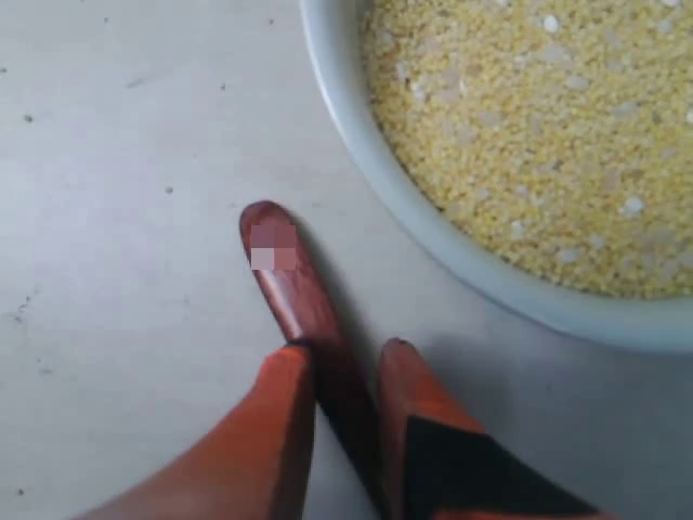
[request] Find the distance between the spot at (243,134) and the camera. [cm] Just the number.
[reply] 13.3
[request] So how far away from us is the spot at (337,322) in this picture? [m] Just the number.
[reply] 0.123
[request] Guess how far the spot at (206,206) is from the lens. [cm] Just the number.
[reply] 13.2
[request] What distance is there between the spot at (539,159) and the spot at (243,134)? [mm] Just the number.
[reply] 72
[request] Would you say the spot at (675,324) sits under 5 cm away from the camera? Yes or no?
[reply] No.
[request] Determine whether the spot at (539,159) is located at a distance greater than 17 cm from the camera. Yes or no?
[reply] No.
